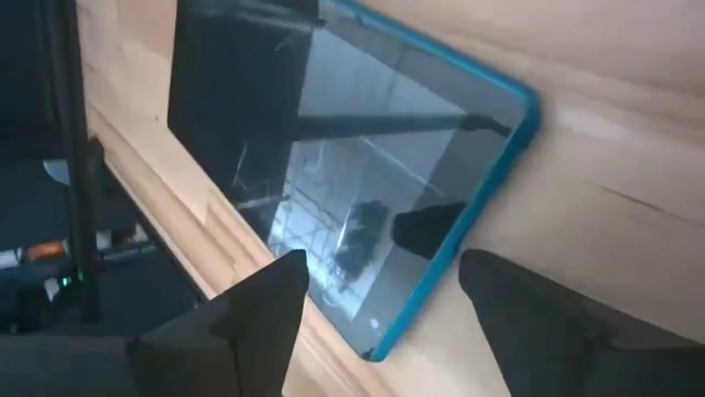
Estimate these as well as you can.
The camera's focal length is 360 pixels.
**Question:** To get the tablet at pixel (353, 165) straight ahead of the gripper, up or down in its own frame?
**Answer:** Shift up.

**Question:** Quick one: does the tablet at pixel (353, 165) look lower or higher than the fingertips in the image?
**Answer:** In the image, the tablet at pixel (353, 165) appears higher than the fingertips.

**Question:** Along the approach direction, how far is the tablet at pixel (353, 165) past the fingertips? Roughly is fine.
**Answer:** 3 cm or so.

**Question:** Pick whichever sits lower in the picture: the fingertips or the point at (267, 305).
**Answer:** The point at (267, 305) is lower in the picture.

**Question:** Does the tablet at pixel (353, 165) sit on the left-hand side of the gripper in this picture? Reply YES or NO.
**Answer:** YES

